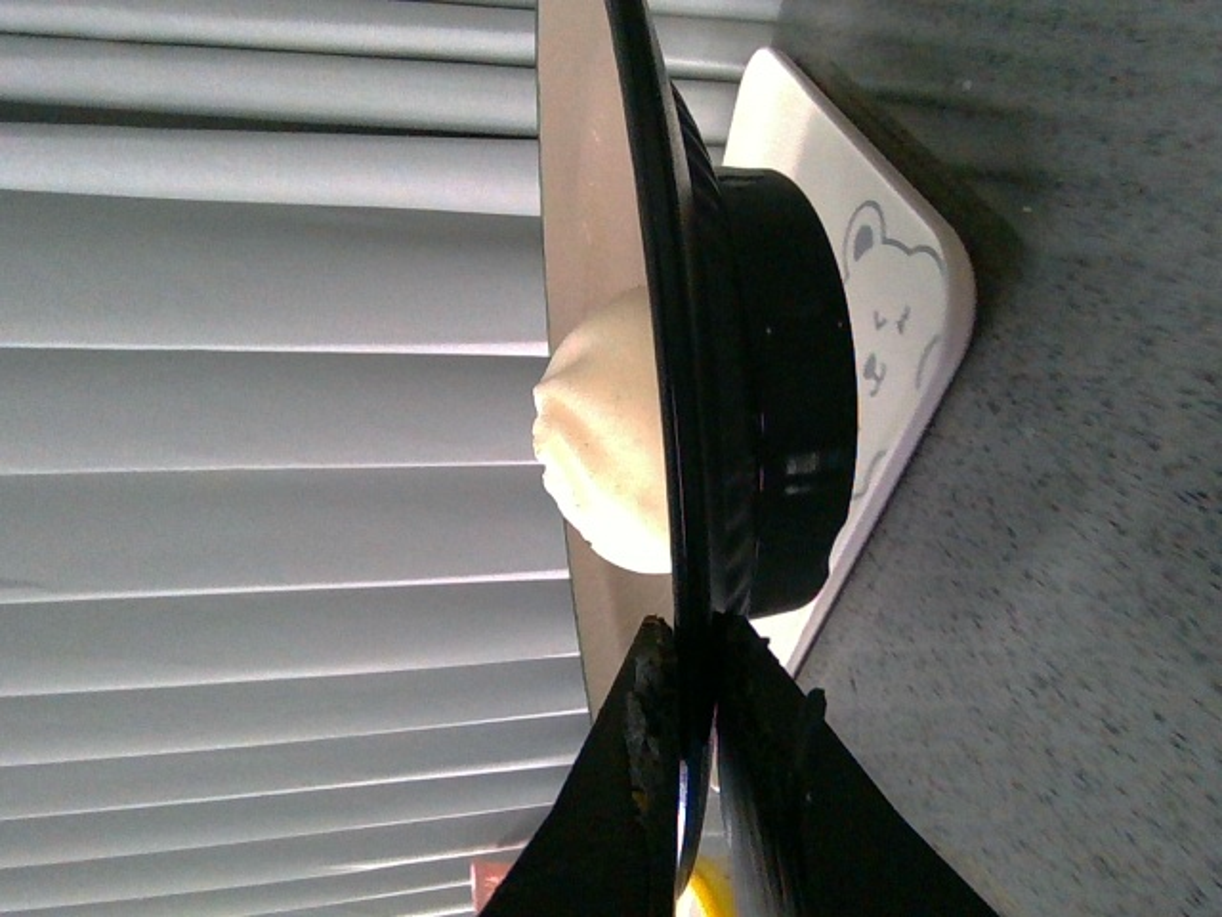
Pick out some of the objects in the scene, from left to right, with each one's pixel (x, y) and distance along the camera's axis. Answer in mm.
- beige scalloped object: [598, 426]; 162 mm
- white kitchen scale: [909, 285]; 271 mm

